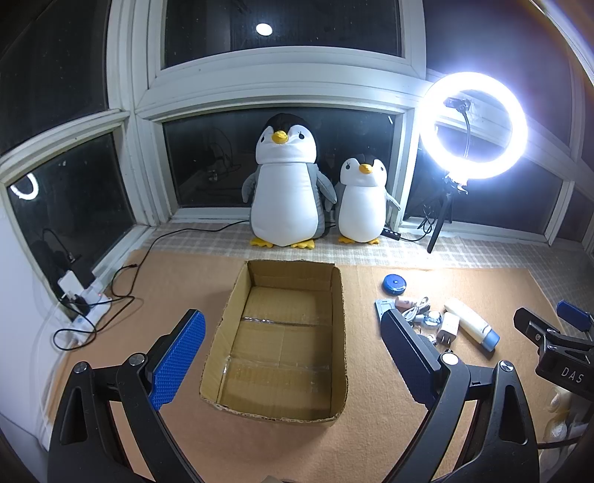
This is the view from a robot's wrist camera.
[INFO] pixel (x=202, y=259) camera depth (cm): 50.6
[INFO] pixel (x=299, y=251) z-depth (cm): 53.2
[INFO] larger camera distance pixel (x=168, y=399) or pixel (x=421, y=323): pixel (x=421, y=323)
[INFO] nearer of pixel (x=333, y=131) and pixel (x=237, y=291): pixel (x=237, y=291)
